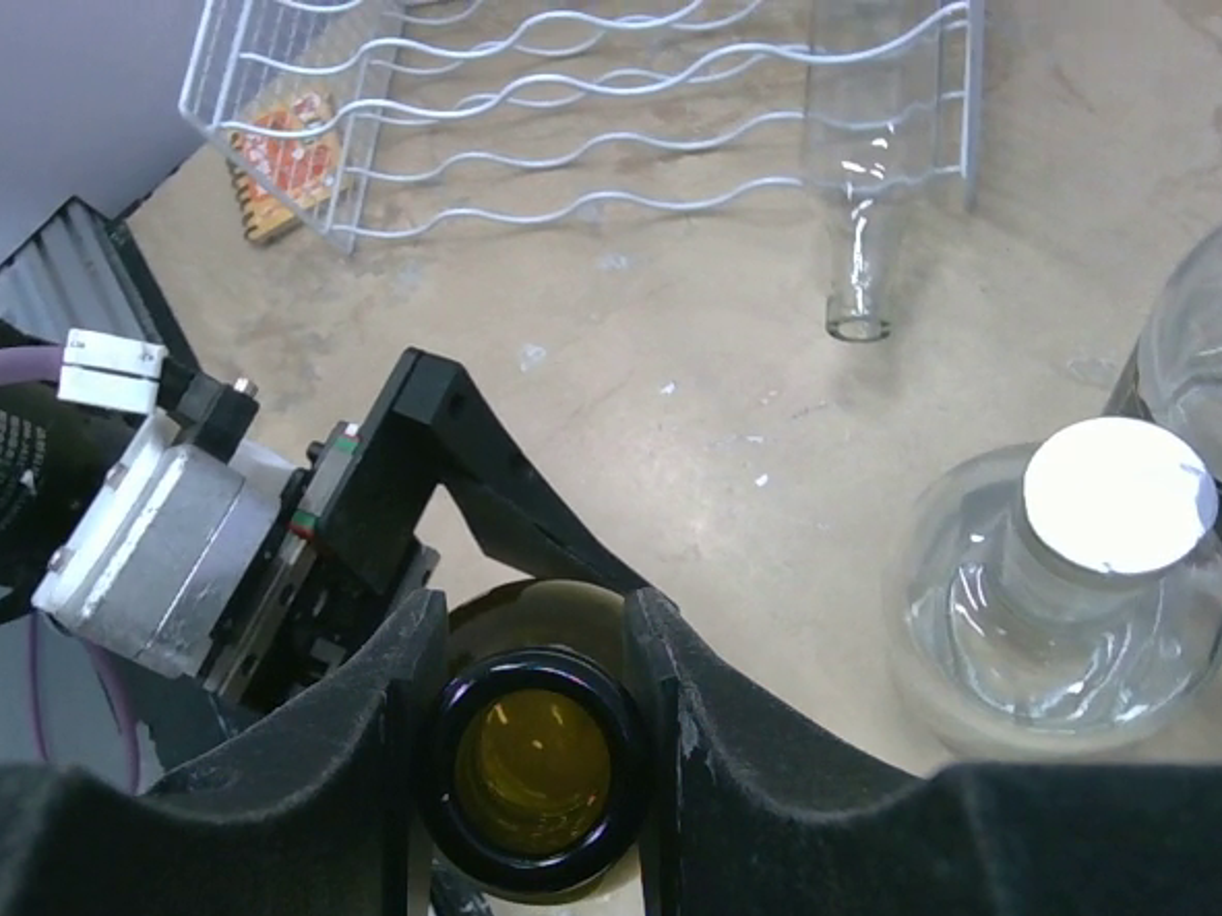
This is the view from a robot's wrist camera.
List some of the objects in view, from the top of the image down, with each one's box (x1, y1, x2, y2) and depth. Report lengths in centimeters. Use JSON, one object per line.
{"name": "white wire rack", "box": [180, 0, 984, 252], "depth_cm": 56.9}
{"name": "clear glass bottle", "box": [802, 0, 941, 343], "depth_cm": 46.3}
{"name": "dark brown bottle", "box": [422, 581, 651, 904], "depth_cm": 11.1}

